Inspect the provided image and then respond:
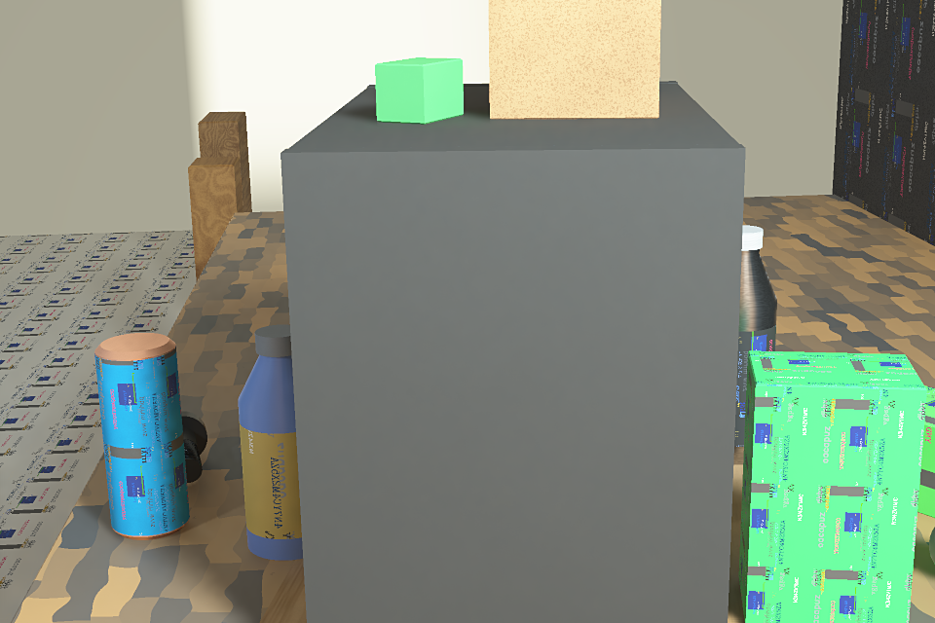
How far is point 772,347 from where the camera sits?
0.986m

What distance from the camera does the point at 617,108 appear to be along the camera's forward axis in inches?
29.25

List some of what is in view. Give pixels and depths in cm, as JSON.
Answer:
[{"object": "block", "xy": [419, 90], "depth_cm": 73.1}, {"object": "can", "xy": [142, 435], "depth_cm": 86.6}]

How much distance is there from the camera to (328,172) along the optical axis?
2.093 feet

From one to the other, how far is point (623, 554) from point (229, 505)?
36.3 centimetres

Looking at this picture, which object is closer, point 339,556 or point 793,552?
point 339,556

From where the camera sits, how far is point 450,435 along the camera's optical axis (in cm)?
67.1

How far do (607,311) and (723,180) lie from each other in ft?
0.280

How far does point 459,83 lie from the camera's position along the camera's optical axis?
765 mm

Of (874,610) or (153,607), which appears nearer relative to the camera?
(874,610)

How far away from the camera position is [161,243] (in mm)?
5156

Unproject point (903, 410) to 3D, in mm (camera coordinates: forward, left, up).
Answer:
(712, -237, -54)

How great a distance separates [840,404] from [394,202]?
0.893 feet

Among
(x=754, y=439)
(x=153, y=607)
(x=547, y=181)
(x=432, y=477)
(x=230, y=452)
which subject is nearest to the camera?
(x=547, y=181)

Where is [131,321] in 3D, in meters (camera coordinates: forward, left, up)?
(4.054, 1.041, -0.032)

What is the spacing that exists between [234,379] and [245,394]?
39.3cm

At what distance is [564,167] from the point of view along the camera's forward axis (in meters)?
0.631

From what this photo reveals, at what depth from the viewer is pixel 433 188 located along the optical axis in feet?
2.091
